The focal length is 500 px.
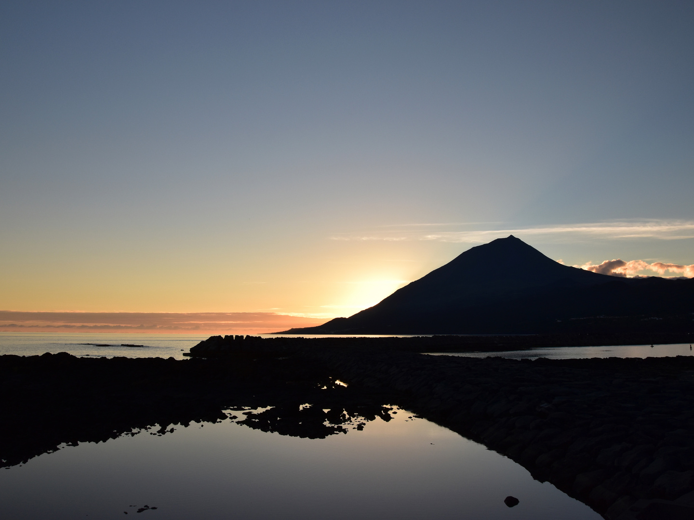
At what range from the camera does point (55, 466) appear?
11.2 metres

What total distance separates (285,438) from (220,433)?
7.22ft

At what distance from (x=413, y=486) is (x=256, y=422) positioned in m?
7.54

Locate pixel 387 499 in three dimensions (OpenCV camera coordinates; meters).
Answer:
(0.76, 4.50, 9.45)

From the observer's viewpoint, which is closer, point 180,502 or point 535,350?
point 180,502

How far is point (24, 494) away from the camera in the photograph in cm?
930

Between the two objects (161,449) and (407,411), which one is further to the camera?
(407,411)

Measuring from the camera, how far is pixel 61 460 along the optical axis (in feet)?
38.7

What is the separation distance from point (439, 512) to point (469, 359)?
24548mm

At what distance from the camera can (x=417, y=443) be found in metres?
13.9

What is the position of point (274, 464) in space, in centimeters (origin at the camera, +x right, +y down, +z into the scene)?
(-167, 478, 1166)

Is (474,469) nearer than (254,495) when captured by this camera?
No

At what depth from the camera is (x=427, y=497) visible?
31.5 ft

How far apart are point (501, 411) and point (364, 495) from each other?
7.20 metres

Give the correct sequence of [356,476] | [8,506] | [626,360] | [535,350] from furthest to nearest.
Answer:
[535,350] > [626,360] > [356,476] > [8,506]

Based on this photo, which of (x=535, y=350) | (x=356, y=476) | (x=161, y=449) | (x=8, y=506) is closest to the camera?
(x=8, y=506)

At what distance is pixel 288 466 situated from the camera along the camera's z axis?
37.8 feet

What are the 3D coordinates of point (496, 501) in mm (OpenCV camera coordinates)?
(2743, 4470, 9304)

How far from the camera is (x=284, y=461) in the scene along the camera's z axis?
470 inches

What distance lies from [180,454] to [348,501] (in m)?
5.40

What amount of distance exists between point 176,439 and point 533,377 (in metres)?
14.0

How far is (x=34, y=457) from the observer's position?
11.9 metres

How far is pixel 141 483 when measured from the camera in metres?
10.2
